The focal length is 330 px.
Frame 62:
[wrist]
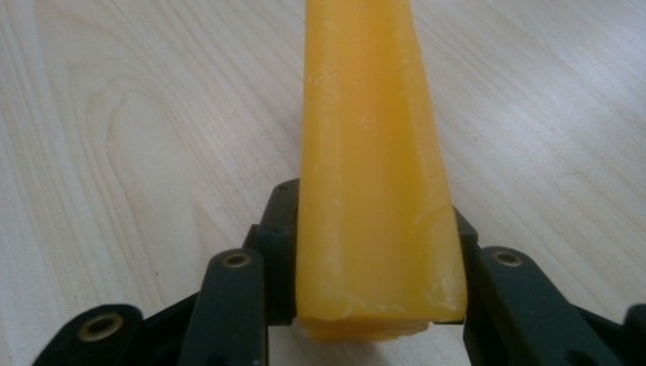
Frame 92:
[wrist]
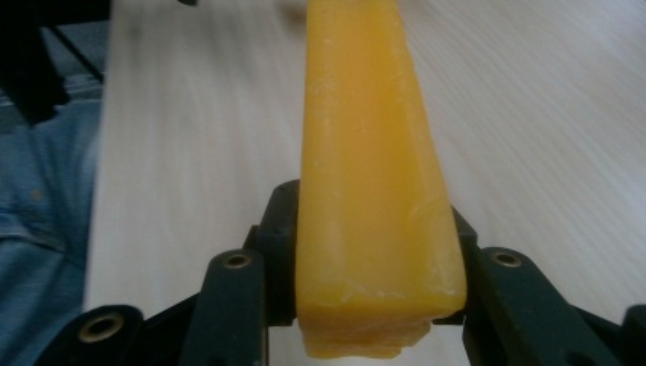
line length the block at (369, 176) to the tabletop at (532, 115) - 27.1 centimetres
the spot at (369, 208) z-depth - 7.2 centimetres
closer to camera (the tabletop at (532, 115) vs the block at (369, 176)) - The block
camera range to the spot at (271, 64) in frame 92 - 30.7 centimetres
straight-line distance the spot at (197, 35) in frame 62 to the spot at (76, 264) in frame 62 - 12.6 centimetres
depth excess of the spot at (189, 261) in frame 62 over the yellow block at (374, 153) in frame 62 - 4.9 centimetres
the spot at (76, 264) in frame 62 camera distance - 11.9 centimetres
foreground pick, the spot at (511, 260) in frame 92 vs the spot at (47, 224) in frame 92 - The spot at (511, 260) in frame 92
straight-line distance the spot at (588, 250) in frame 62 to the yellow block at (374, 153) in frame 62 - 13.0 centimetres
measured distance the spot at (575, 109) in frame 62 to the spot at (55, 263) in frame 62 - 25.6 centimetres
